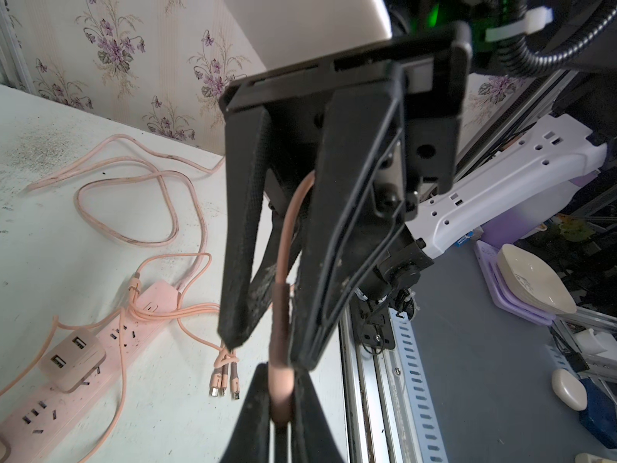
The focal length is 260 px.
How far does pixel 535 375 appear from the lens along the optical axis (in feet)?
1.724

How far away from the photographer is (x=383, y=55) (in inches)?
3.63

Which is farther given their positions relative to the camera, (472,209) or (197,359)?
(472,209)

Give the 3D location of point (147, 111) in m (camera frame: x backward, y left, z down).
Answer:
(-0.568, 0.380, -0.263)

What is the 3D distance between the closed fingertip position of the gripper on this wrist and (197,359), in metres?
0.274

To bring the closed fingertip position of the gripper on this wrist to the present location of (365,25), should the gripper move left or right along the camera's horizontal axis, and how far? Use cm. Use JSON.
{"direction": "right", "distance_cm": 3.0}

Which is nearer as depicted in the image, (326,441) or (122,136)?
(326,441)

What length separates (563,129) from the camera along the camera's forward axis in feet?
1.008

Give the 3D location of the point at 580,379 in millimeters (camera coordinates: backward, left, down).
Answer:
(-549, -508, 261)

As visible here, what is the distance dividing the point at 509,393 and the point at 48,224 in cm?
76.3

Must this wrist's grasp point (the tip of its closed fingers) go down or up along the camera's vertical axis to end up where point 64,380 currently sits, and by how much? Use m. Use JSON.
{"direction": "down", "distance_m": 0.071}

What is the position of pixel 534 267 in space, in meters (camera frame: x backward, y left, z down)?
(-0.628, -0.491, 0.073)

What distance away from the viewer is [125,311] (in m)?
0.287

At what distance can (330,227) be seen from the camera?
2.96 inches

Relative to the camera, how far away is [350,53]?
0.312ft

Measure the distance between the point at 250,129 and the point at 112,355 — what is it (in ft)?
0.968

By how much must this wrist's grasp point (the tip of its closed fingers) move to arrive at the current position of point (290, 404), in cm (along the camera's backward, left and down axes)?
(1.8, -0.4, -0.1)

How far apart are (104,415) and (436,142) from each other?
0.363 m

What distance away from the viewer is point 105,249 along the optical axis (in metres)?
0.345

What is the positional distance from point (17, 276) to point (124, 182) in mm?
195

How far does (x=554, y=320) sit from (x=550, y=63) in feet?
2.340

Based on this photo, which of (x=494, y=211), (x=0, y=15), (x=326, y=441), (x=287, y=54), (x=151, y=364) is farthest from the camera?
(x=0, y=15)

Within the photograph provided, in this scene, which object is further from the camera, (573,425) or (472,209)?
(573,425)

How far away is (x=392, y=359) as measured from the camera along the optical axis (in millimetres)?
423

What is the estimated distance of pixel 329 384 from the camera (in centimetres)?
36.4

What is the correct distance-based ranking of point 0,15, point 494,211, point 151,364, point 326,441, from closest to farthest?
point 326,441 < point 151,364 < point 494,211 < point 0,15

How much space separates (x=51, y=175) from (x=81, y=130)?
13.3 centimetres
